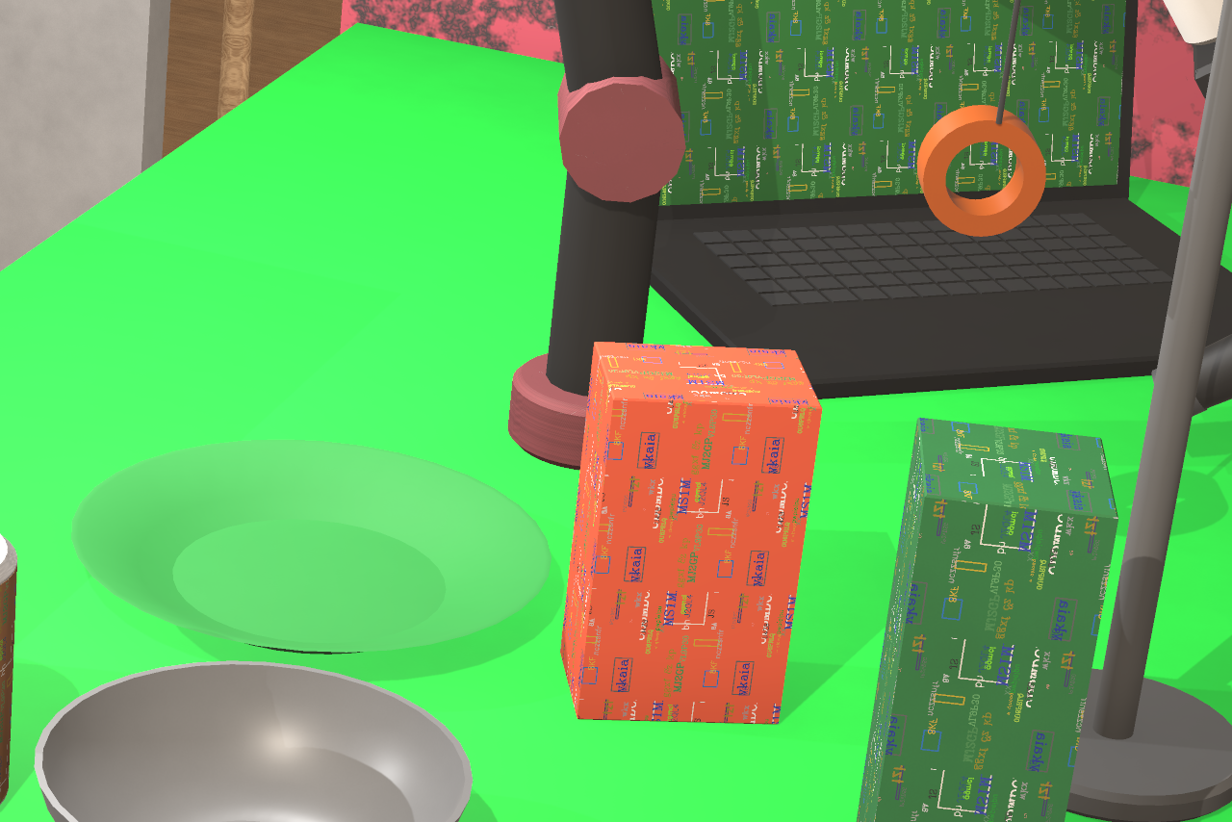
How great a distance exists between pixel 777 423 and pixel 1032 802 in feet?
0.67

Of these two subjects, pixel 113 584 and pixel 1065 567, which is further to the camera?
pixel 113 584

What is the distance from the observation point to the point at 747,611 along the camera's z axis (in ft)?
4.92

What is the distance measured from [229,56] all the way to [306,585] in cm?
173.8

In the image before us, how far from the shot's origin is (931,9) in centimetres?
209.9

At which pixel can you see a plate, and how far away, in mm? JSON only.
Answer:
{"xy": [311, 546], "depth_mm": 1630}

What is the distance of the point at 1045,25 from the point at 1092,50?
0.04 m

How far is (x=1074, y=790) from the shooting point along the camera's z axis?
58.05 inches

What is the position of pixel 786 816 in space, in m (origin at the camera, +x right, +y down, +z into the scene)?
(0.071, 0.169, 1.453)

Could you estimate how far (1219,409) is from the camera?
191.0 cm

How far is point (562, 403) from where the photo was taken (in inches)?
68.38

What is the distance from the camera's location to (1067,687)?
4.394 feet

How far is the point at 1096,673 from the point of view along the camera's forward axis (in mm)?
1572

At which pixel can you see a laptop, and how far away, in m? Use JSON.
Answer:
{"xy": [851, 217], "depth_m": 2.095}

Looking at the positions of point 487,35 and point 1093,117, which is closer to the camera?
point 1093,117

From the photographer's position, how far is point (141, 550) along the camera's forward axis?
1.59 meters

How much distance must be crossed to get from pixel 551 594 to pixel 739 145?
0.52m

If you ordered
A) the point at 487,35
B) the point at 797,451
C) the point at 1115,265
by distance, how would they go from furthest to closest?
the point at 487,35 → the point at 1115,265 → the point at 797,451

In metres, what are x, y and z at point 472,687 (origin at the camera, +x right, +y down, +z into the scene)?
(-0.063, 0.121, 1.527)
